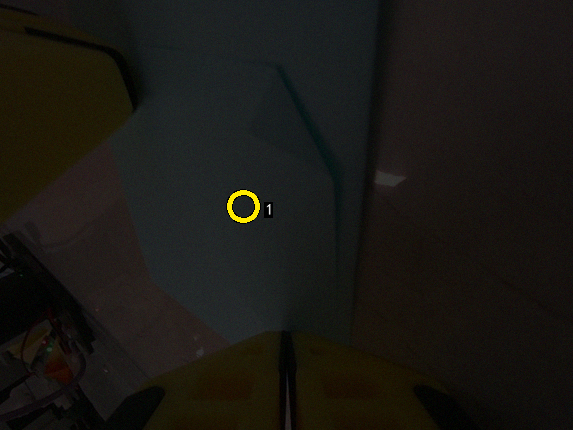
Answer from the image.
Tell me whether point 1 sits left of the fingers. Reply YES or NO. YES.
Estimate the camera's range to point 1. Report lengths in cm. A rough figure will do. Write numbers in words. Eight centimetres.
